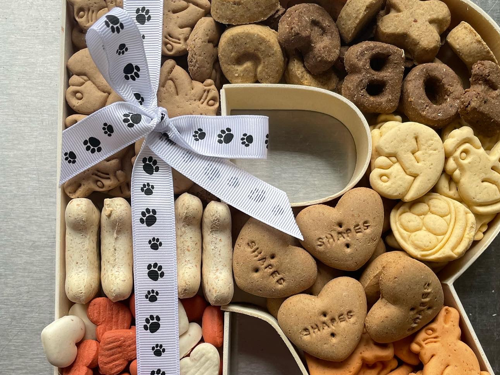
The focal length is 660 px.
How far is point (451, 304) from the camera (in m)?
0.382
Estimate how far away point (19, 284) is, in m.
0.417
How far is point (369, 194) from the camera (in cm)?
36.9
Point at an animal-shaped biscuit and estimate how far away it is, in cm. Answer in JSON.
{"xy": [447, 360], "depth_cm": 36.5}
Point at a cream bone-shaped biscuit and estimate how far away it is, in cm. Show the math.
Location: (82, 250)
Edge pixels: (82, 198), (82, 303)
Size in pixels = 303 - 198 = 105 px
Physical size ≈ 5.8 cm
Distance from the camera = focal length × physical size / size in pixels = 660 × 5.8 / 105 = 36.5 cm
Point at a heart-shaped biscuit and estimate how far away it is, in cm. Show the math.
Location: (326, 320)
Edge pixels: (288, 336), (365, 302)
Size in pixels = √((365 - 288)² + (336 - 302)²) = 84 px
Physical size ≈ 4.7 cm
Distance from the camera = focal length × physical size / size in pixels = 660 × 4.7 / 84 = 36.9 cm
